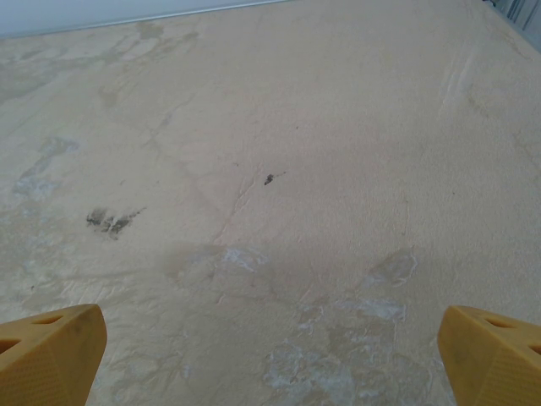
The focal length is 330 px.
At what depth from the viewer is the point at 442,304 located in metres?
0.152

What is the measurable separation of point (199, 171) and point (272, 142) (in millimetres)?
53

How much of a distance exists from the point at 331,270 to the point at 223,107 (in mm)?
153

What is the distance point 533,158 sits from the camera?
7.78 inches

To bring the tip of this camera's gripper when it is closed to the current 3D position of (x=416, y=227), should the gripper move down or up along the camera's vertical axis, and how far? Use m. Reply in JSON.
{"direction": "up", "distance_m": 0.019}

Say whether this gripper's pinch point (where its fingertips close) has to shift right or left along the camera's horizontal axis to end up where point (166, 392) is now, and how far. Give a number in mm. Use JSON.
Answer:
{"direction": "left", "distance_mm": 44}

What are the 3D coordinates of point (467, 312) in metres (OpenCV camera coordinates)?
(0.051, 0.028, 0.084)

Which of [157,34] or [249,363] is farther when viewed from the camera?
[157,34]

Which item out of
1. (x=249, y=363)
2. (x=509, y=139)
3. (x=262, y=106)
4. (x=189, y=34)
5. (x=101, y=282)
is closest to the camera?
(x=249, y=363)

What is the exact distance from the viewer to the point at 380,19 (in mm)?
316

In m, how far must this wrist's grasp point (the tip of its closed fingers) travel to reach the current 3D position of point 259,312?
0.067

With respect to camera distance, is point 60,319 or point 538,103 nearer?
point 60,319

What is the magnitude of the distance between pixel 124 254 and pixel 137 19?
0.991ft

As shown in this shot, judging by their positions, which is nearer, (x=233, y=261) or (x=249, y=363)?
(x=249, y=363)

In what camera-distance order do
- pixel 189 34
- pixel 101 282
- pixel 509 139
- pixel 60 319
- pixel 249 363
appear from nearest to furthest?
pixel 60 319 < pixel 249 363 < pixel 101 282 < pixel 509 139 < pixel 189 34

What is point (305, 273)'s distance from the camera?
167 mm

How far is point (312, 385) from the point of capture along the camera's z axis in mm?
137

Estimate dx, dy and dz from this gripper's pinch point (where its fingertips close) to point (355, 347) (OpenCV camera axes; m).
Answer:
(0.037, 0.030, 0.051)

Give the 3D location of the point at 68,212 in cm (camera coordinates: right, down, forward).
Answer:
(-12.4, 0.7, 20.6)

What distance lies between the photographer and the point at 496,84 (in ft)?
0.797

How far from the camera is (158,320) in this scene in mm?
160

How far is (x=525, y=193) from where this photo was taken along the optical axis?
18.3 cm

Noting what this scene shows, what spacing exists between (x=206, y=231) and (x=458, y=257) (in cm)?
13.2

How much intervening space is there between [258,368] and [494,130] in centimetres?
20.5

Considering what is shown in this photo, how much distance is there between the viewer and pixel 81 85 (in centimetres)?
29.5

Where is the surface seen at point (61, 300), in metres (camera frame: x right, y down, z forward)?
(-0.107, 0.052, 0.171)

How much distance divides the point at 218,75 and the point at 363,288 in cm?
21.2
